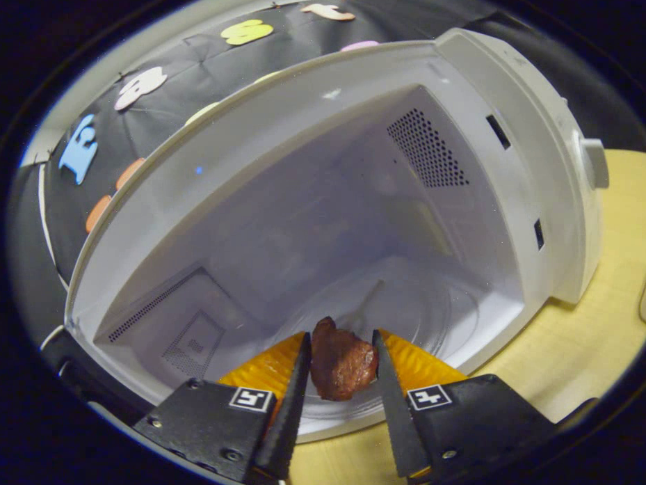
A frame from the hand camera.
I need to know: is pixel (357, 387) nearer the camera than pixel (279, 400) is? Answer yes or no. no
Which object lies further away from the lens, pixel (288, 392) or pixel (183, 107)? pixel (183, 107)
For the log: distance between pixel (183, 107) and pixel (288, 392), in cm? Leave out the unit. 75.0
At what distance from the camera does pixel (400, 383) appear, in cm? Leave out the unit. 6.9
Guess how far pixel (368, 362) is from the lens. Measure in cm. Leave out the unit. 9.9
